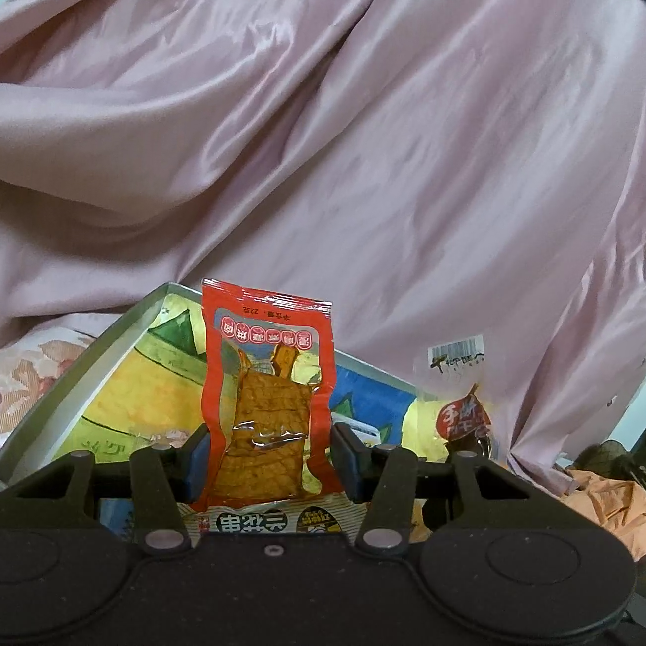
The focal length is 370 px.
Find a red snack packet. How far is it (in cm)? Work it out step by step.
Pixel: (271, 360)
Edge pixels: (202, 393), (329, 396)
Size in pixels = sqrt((329 - 202)^2 + (396 - 393)^2) = 127 px
Physical size ≈ 5.9 cm
Depth = focal length * physical size / size in pixels = 370 * 5.9 / 127 = 17.2 cm
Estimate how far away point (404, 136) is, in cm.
39.1
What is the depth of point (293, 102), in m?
0.280
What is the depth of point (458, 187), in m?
0.381
